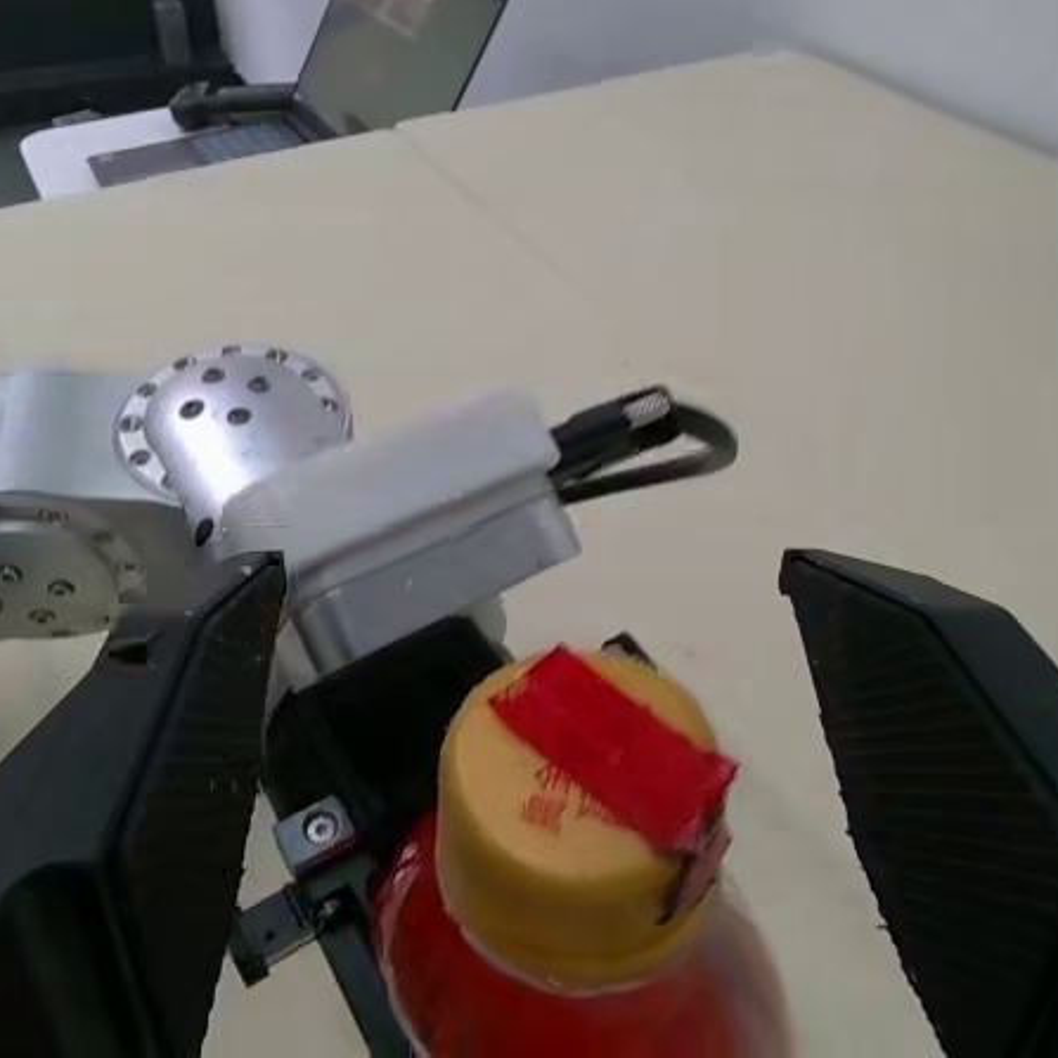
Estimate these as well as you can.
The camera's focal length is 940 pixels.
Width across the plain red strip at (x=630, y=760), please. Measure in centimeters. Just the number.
1.1

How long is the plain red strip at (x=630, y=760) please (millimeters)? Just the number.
24

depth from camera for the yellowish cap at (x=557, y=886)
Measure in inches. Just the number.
3.4

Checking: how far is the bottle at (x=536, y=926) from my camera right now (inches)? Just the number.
3.5

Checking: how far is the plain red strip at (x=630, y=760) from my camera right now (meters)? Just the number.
0.092

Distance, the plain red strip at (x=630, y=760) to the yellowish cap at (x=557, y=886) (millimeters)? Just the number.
14

